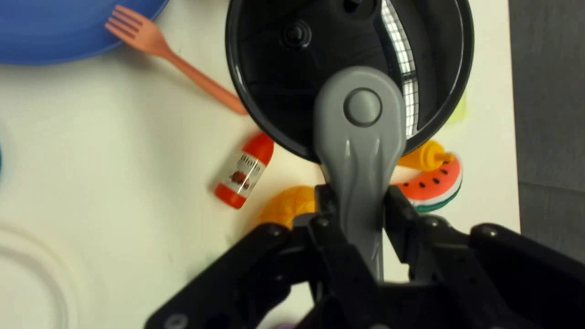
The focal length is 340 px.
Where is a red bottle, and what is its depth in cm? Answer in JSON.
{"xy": [245, 168], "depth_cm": 33.3}
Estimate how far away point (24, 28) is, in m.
0.27
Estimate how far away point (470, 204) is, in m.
0.56
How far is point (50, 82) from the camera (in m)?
0.28
